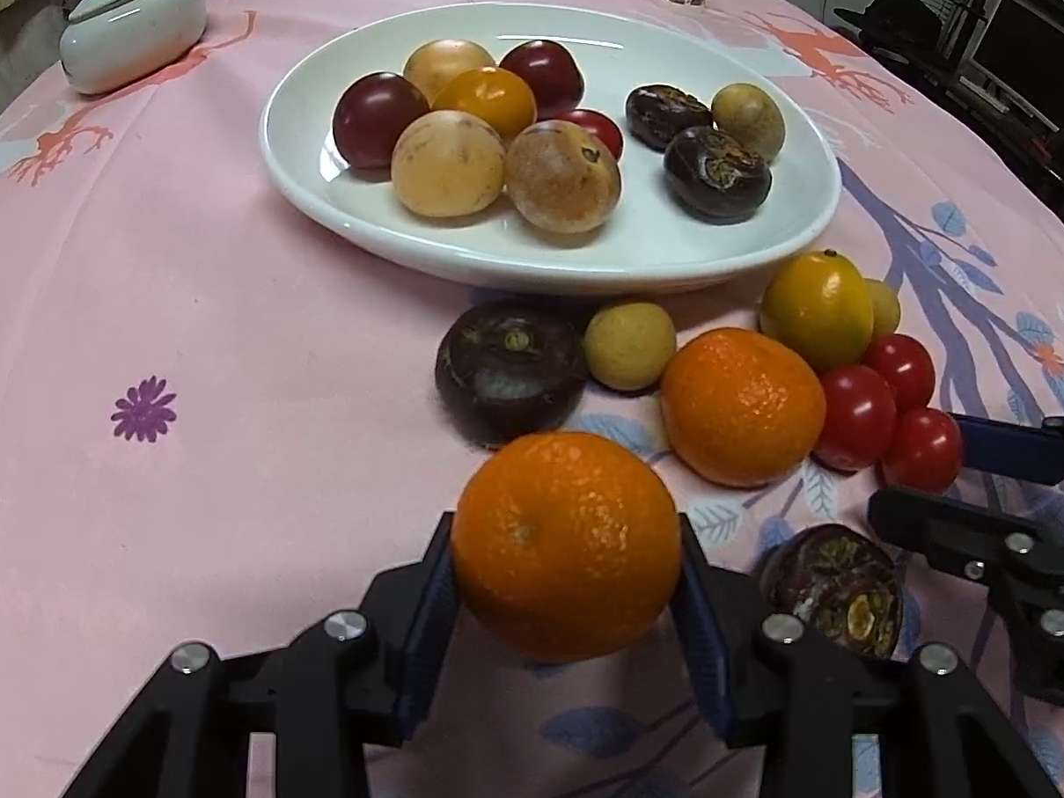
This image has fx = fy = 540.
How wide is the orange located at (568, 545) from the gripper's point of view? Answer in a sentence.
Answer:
Edge to edge, the orange located at (568, 545) spans 4.4cm.
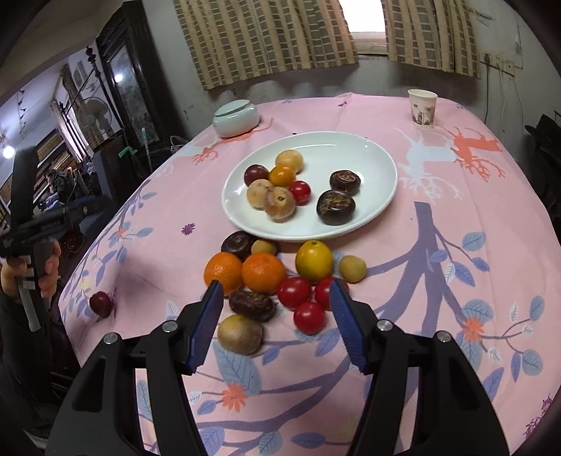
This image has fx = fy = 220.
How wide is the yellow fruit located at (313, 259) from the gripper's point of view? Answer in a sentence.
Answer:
Edge to edge, the yellow fruit located at (313, 259) spans 3.8cm.
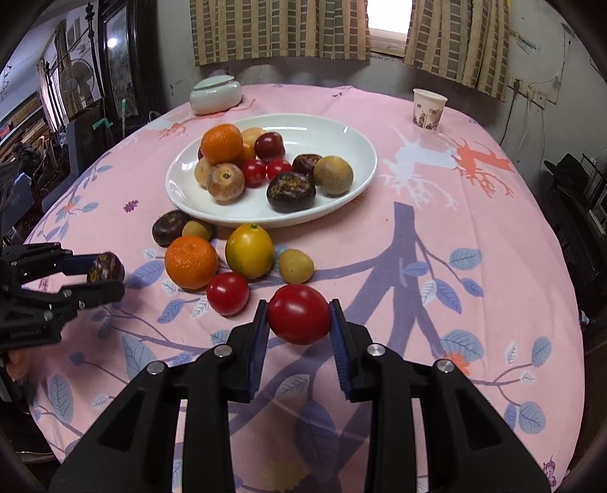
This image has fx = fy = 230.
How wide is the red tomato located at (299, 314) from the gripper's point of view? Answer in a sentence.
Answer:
Edge to edge, the red tomato located at (299, 314) spans 3.1cm.
